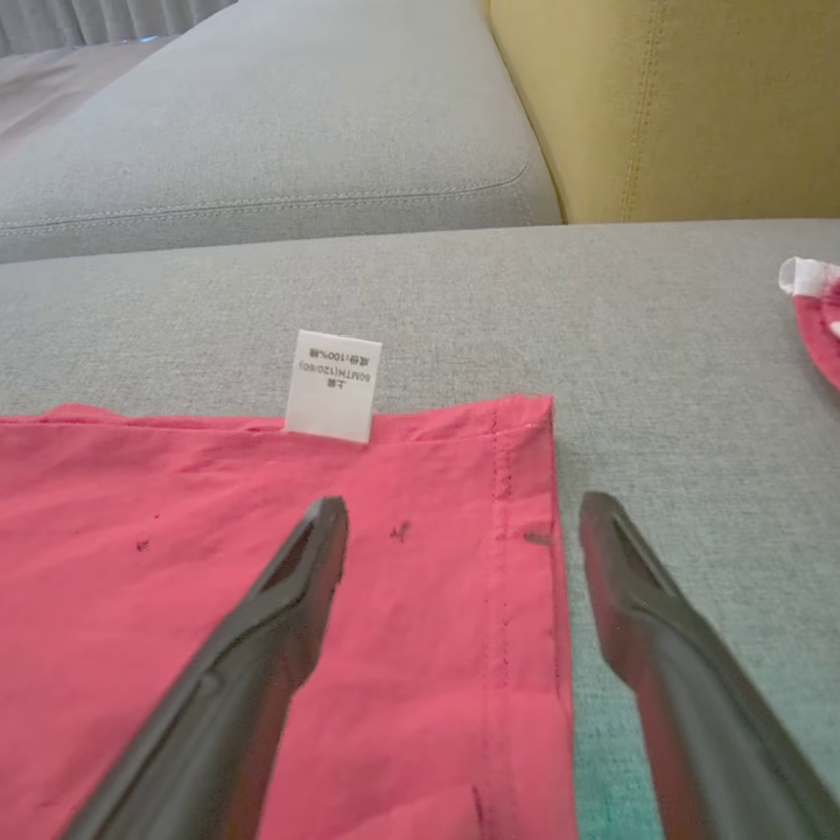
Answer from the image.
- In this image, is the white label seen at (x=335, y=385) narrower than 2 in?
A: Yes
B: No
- A
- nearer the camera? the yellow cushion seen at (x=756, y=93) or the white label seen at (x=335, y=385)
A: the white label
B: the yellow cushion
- A
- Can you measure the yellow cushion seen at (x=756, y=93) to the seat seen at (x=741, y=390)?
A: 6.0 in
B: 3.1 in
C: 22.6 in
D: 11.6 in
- D
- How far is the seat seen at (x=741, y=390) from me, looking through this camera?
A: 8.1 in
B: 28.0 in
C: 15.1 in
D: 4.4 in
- A
